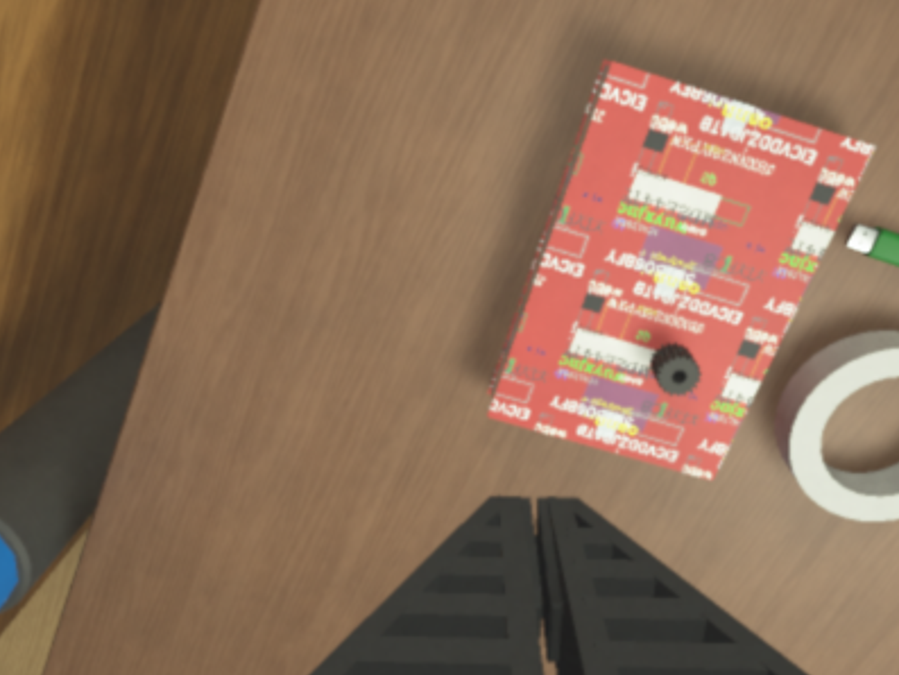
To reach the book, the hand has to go right.
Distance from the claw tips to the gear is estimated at 27 centimeters.
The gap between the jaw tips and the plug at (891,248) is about 35 centimeters.
